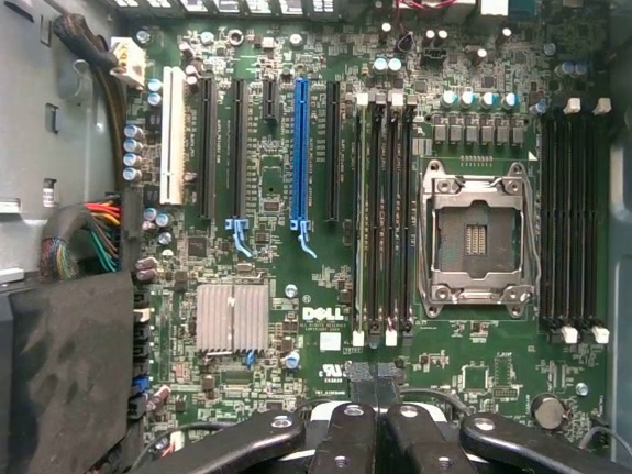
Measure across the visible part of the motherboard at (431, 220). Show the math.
Real size ~ 30.9 cm
Edges: (140, 219), (604, 221)
Size in the image = sqrt((604 - 140)**2 + (221 - 219)**2) = 464 px
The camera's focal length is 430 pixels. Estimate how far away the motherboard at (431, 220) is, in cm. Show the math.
Distance = focal length * real size / size in the image = 430 * 30.9 / 464 = 28.6 cm
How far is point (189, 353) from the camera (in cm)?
28.4
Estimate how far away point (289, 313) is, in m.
0.286
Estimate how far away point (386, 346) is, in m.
0.287
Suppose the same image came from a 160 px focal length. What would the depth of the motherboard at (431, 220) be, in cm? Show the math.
Distance = focal length * real size / size in the image = 160 * 30.9 / 464 = 10.7 cm
